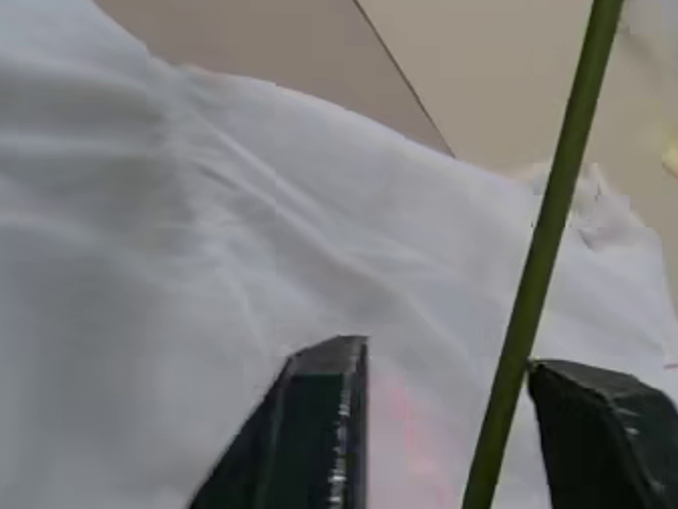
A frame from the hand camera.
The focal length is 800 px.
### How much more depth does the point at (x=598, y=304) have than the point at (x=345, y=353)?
~0.287 m

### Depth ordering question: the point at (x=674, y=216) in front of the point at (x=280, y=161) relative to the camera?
no

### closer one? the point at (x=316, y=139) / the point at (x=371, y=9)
the point at (x=316, y=139)

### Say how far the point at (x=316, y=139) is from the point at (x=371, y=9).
~0.181 m

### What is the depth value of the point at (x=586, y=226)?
~0.421 m

